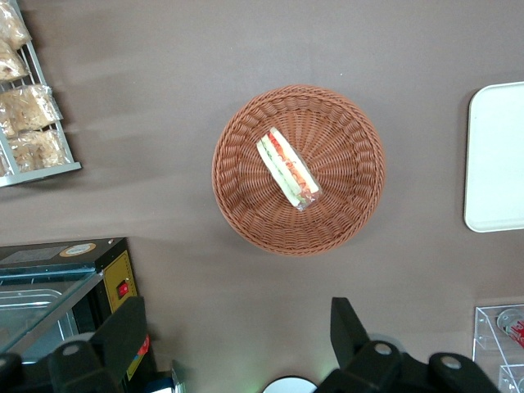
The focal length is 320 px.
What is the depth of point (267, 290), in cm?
65.8
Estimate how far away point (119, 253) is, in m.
0.609
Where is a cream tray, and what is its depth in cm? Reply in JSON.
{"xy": [494, 155], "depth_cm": 57.1}
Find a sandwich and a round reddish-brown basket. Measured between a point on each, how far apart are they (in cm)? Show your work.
Sandwich: at (286, 168), depth ≈ 50.2 cm
Round reddish-brown basket: at (237, 205), depth ≈ 58.7 cm
Gap across the image ≈ 10.5 cm
Depth gap = 58.7 − 50.2 = 8.5 cm
Straight-line distance = √(gap across the image² + depth gap²) = √(10.5² + 8.5²) = 13.5 cm
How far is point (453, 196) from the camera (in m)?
0.594
